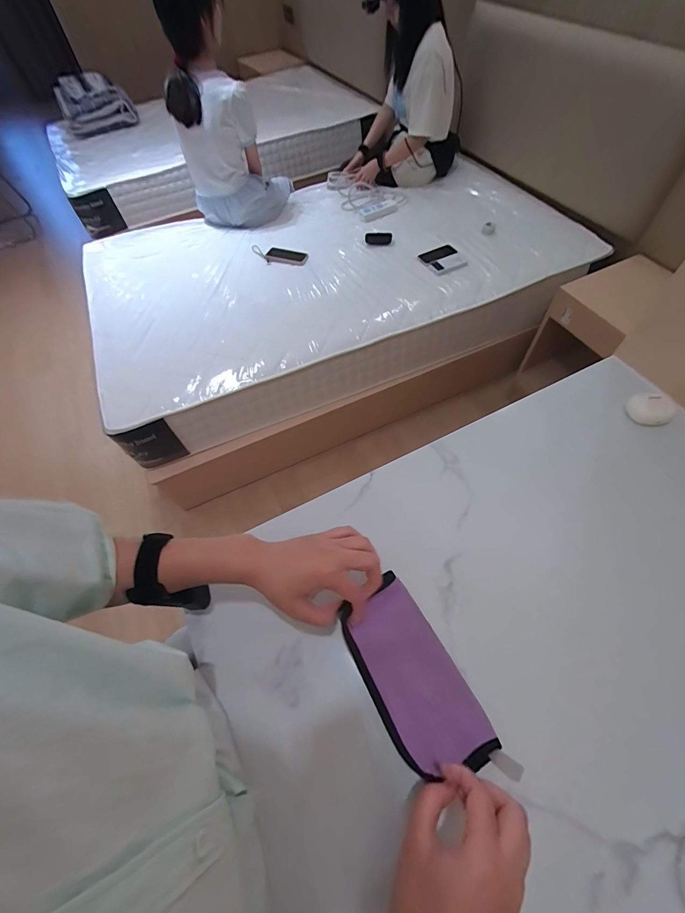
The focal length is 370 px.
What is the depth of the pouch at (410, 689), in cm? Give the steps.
Endpoints: (368, 602), (475, 773)
Physical size ≈ 21.7 cm
Size in the image = √((475 − 368)² + (773 − 602)²) = 202 px
Depth = focal length × physical size ÷ size in the image = 370 × 21.7 ÷ 202 = 39.7 cm
